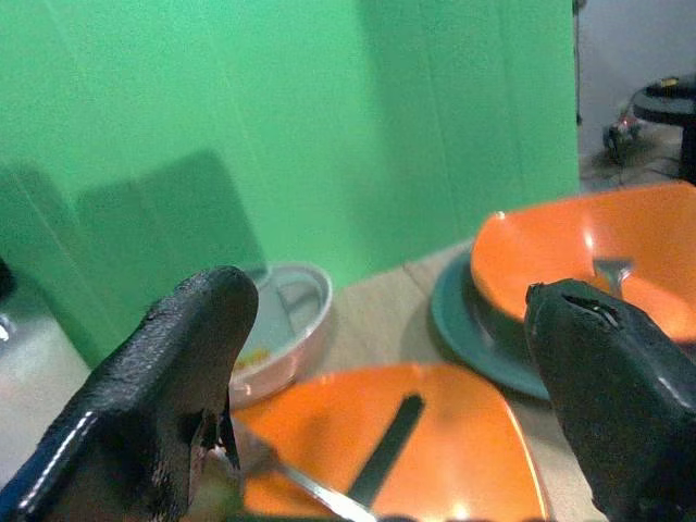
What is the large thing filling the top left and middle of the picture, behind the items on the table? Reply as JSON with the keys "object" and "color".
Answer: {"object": "flat upright panel", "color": "green"}
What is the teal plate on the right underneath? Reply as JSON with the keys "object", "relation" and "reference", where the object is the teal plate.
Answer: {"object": "teal plate", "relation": "under", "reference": "orange bowl"}
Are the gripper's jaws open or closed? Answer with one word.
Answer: Open
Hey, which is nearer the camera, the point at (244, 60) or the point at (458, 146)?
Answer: It's the point at (244, 60).
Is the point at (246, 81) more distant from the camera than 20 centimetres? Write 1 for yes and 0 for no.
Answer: 1
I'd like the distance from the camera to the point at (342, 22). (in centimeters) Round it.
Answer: I'd say 36 centimetres.
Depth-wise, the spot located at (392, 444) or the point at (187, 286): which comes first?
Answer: Looks like the point at (187, 286).
